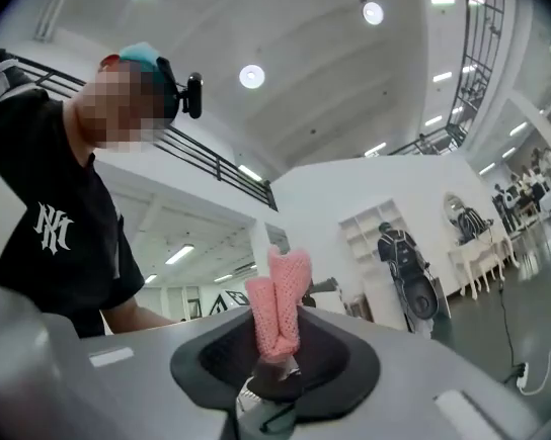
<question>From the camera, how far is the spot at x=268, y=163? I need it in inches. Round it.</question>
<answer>191 inches</answer>
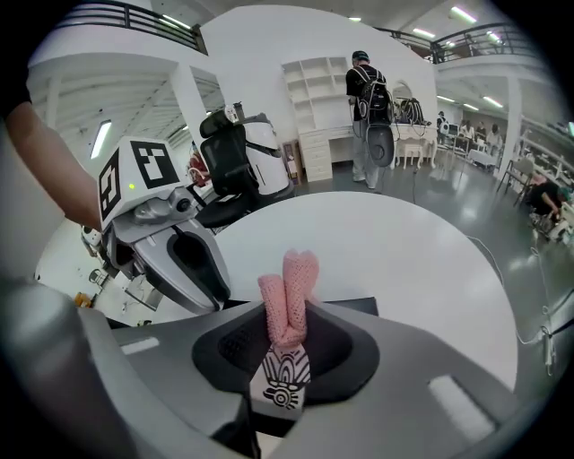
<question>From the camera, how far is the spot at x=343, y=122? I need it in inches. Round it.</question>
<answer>70 inches</answer>
